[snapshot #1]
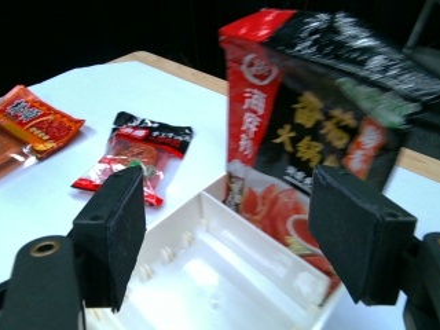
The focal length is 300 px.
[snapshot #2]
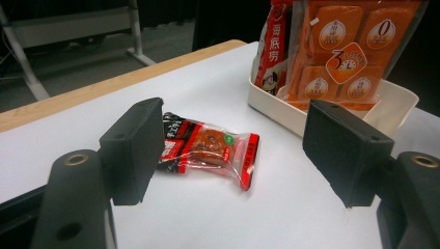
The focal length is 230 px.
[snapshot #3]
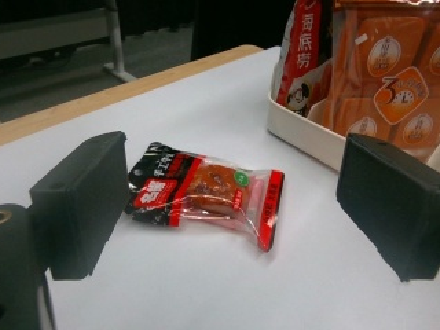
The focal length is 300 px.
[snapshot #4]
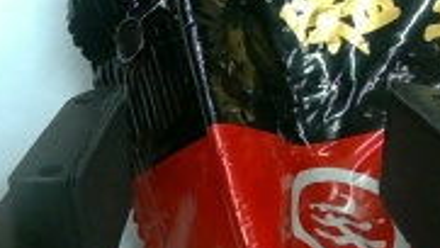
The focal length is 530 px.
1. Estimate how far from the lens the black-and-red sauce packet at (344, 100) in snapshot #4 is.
114 millimetres
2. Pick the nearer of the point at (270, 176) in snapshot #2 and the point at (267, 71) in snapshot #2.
The point at (270, 176) in snapshot #2
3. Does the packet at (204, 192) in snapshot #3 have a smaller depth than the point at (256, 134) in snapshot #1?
No
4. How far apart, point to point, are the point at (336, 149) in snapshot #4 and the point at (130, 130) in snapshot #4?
43 millimetres
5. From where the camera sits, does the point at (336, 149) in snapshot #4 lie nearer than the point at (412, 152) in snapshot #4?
No
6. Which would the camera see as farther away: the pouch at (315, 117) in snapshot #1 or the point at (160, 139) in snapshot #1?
The point at (160, 139) in snapshot #1
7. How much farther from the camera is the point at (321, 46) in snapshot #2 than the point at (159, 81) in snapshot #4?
207 millimetres
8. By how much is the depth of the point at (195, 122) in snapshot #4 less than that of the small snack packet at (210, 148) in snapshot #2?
206 millimetres
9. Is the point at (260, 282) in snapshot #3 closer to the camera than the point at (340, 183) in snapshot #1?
No
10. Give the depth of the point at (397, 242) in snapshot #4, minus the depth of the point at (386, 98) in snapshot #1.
-36 millimetres
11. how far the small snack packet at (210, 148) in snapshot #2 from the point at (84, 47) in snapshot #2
2117 millimetres
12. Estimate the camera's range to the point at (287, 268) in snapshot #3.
254 millimetres
